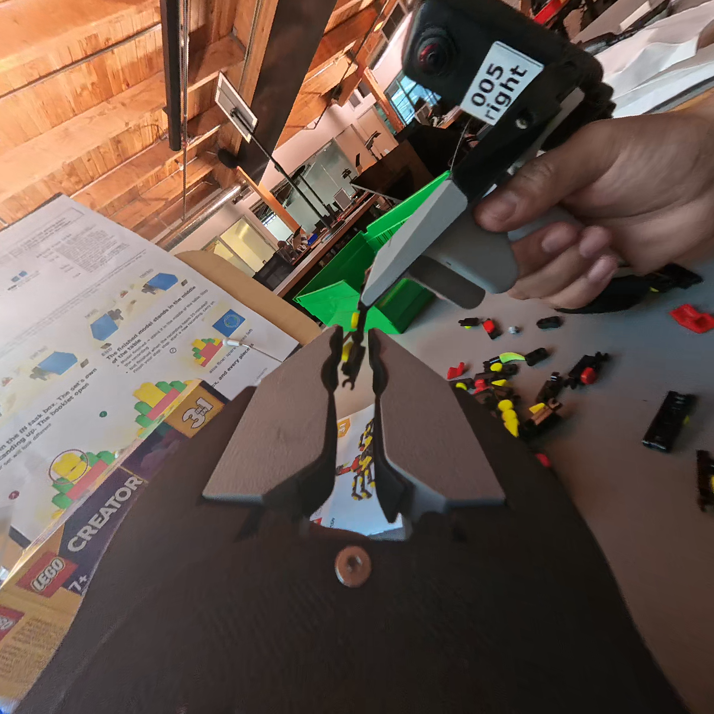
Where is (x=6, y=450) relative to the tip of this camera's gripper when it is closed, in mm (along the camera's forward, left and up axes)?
(119, 317, -100)

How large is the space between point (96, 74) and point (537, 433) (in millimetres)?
5074

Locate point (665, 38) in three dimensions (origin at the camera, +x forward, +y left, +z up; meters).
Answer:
(0.271, -0.279, 0.289)

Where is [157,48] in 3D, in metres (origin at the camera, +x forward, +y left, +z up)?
(3.439, 2.286, 3.541)

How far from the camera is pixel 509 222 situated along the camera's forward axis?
0.458ft

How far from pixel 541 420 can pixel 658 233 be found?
11.2cm

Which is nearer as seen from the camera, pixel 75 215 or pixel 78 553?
pixel 78 553

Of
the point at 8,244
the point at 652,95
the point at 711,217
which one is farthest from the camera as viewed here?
the point at 8,244

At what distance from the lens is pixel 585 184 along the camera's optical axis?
0.145 metres

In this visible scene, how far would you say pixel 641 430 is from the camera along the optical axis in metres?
0.138

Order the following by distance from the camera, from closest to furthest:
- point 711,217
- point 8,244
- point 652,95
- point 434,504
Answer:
point 434,504 < point 711,217 < point 652,95 < point 8,244

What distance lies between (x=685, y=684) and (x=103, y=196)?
20.544 ft

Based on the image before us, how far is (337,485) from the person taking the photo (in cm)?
25.2

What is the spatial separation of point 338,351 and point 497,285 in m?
0.086

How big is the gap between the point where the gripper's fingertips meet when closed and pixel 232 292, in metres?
0.277

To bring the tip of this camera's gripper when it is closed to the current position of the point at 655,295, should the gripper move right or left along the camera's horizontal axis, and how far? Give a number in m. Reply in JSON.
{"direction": "right", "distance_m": 0.180}

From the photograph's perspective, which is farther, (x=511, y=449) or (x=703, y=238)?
(x=703, y=238)

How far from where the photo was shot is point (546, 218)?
0.159 meters

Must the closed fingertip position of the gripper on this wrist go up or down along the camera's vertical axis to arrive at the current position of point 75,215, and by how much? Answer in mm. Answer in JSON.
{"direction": "up", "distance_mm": 180}

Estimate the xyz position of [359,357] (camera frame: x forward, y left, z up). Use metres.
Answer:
(0.142, -0.001, 0.000)

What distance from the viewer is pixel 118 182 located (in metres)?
4.473

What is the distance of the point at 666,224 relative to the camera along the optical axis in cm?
15.0

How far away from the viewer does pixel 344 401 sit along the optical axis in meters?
0.365

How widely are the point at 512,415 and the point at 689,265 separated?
143 millimetres

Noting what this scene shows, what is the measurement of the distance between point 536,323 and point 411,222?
14.4 cm

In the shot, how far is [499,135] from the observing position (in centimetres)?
12.6

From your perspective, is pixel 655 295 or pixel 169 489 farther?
pixel 655 295
